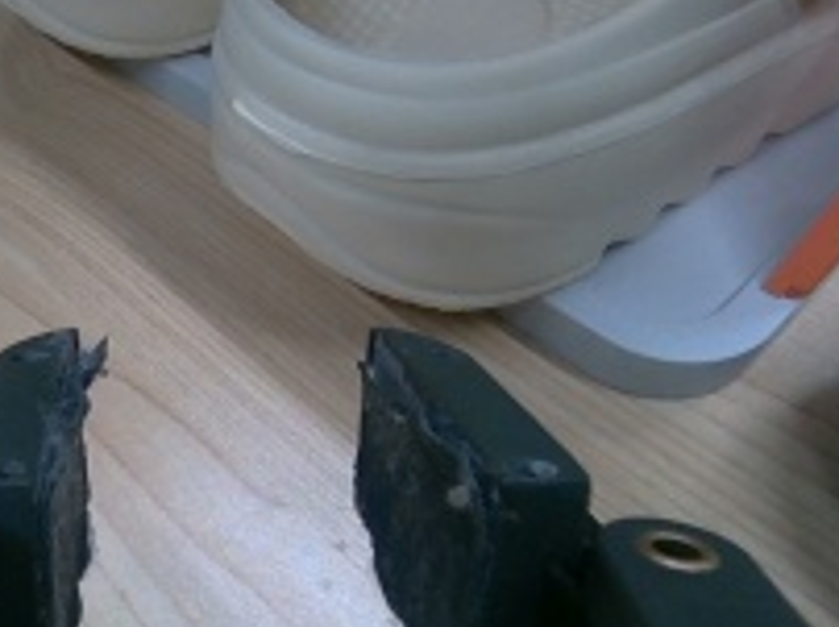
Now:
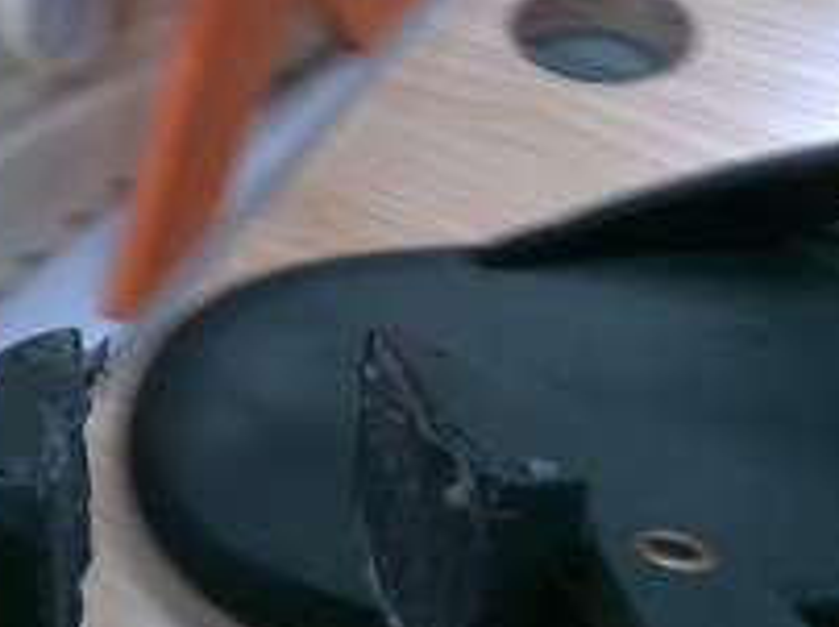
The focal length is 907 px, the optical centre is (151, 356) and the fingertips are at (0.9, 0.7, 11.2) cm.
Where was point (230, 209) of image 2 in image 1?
out of view
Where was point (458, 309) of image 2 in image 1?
out of view
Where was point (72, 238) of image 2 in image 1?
[706, 197]
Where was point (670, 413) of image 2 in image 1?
out of view
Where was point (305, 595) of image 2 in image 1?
out of view
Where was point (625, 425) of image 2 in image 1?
out of view
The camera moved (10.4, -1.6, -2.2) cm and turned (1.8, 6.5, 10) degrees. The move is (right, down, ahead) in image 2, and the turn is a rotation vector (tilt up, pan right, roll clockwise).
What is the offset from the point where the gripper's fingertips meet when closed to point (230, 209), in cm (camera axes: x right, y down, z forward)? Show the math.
Match in image 1: out of view, so can't triangulate
Estimated depth: about 22.2 cm
Right of the camera = (x - centre x) * depth / focal length = (230 - 151) * 22.2 / 907 = 1.9 cm
Down from the camera = (y - centre y) * depth / focal length = (209 - 356) * 22.2 / 907 = -3.6 cm
From the fingertips = (right, down, depth) - fingertips = (1.9, -3.6, 22.2) - (0.9, 0.7, 11.2) = (1.0, -4.3, 11.0) cm
Is that point where the fingertips would close? no
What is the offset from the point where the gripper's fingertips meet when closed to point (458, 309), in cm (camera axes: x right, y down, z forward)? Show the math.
Match in image 1: out of view, so can't triangulate
Estimated depth: about 17.6 cm
Right of the camera = (x - centre x) * depth / focal length = (458 - 151) * 17.6 / 907 = 6.0 cm
Down from the camera = (y - centre y) * depth / focal length = (309 - 356) * 17.6 / 907 = -0.9 cm
From the fingertips = (right, down, depth) - fingertips = (6.0, -0.9, 17.6) - (0.9, 0.7, 11.2) = (5.1, -1.6, 6.4) cm
Is that point where the fingertips would close? no
